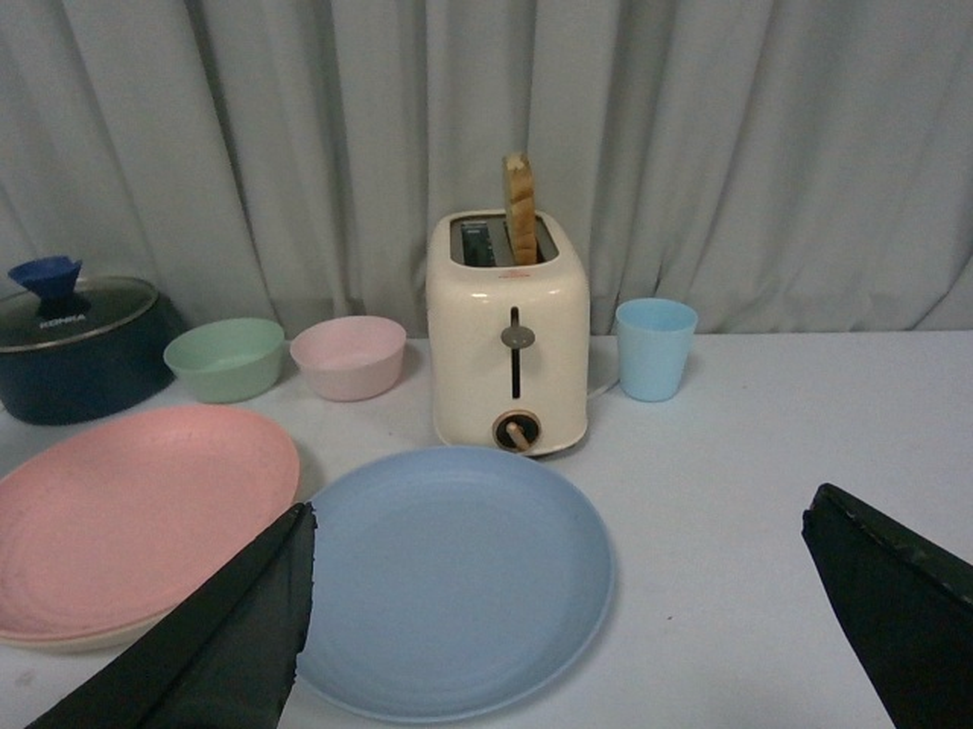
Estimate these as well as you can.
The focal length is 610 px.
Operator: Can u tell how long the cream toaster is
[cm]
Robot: 18.1 centimetres
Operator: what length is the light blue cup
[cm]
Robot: 10.5 centimetres
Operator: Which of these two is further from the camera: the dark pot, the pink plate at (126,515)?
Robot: the dark pot
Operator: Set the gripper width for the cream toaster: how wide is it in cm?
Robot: 12.4 centimetres
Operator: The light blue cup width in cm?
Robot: 6.4 centimetres
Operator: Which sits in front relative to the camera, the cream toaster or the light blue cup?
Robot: the cream toaster
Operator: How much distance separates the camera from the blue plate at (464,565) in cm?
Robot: 42.0 centimetres
